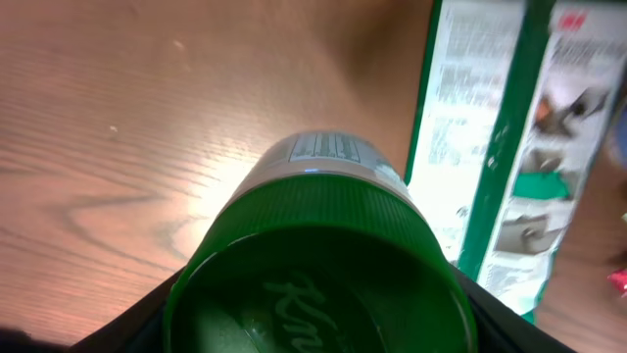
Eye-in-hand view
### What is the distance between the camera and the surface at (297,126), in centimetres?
Its depth is about 25.2 cm.

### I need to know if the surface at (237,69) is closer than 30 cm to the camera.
yes

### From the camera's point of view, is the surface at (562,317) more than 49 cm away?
no

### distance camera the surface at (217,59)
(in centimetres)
Somewhere near 23.9 cm.

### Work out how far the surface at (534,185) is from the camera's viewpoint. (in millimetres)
Looks like 234 mm.

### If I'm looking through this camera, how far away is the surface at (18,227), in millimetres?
Its depth is about 296 mm.

